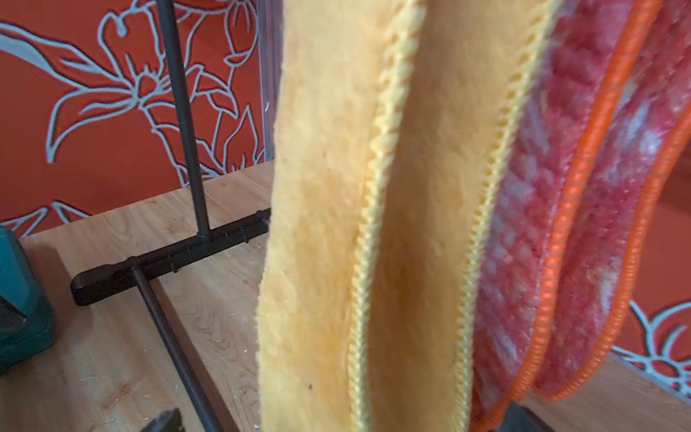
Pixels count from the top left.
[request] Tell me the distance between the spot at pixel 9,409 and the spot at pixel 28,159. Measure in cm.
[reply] 36.1
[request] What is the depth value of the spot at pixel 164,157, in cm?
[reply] 65.1
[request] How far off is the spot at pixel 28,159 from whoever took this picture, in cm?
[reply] 50.8
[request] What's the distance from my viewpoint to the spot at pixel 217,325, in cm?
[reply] 39.1
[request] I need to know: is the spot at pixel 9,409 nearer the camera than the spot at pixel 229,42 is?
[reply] Yep.
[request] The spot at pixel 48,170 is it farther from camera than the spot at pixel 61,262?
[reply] Yep.
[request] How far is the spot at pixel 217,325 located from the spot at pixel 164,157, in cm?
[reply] 39.1
